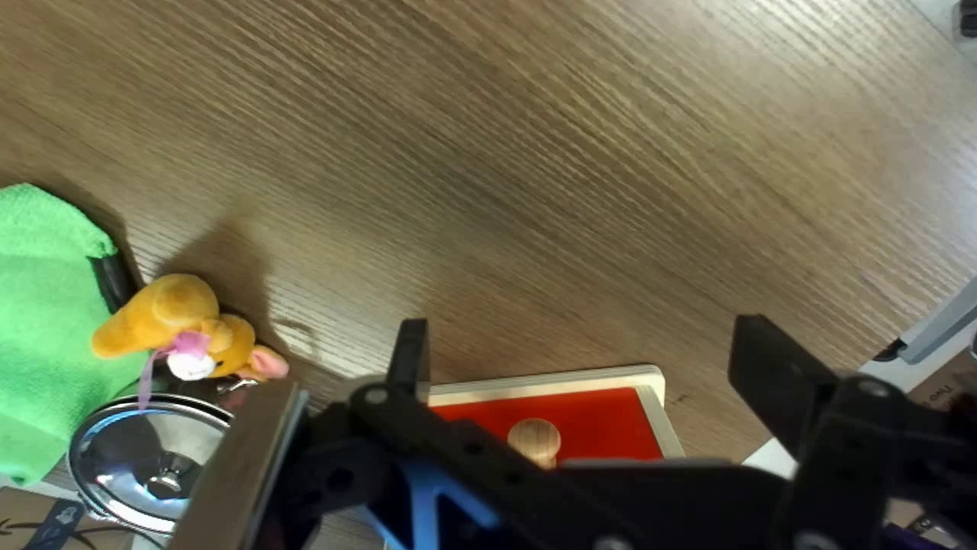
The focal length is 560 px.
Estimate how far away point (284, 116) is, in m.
0.238
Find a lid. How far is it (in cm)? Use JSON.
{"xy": [140, 453], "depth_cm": 28.1}
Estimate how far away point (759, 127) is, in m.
0.245
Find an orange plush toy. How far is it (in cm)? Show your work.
Pixel: (171, 321)
Edge pixels: (187, 275), (190, 379)
Span in the image = √((190 - 187)² + (379 - 275)²) = 104 px
True span ≈ 4.7 cm
Depth = focal length × true span / span in the image = 560 × 4.7 / 104 = 25.3 cm
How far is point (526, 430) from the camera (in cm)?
25.0
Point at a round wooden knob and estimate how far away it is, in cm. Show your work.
Pixel: (534, 434)
Edge pixels: (515, 424), (556, 452)
Span in the image = √((556 - 515)² + (452 - 424)²) = 50 px
True span ≈ 2.2 cm
Depth = focal length × true span / span in the image = 560 × 2.2 / 50 = 24.6 cm
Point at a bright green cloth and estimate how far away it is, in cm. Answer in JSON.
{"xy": [59, 380], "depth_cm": 27.8}
